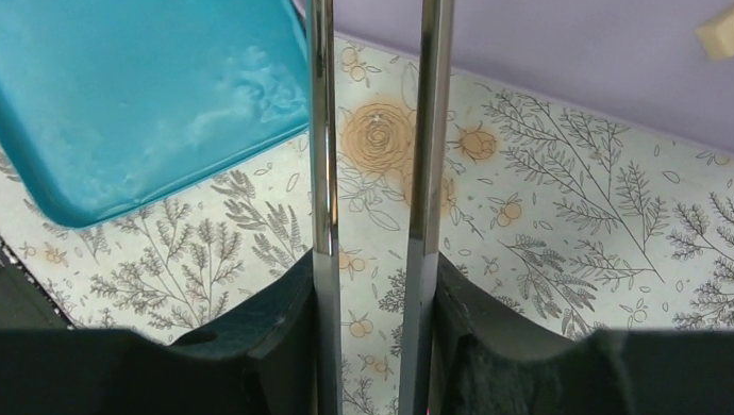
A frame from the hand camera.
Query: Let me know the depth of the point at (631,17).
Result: 0.235 metres
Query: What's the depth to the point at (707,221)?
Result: 0.263 metres
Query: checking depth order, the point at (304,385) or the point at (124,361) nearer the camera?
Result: the point at (124,361)
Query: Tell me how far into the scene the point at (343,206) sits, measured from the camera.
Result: 0.274 metres
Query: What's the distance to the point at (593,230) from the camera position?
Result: 0.268 metres
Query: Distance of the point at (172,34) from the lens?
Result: 0.252 metres
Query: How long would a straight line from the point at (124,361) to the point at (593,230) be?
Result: 0.279 metres
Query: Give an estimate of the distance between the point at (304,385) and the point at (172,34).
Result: 0.229 metres
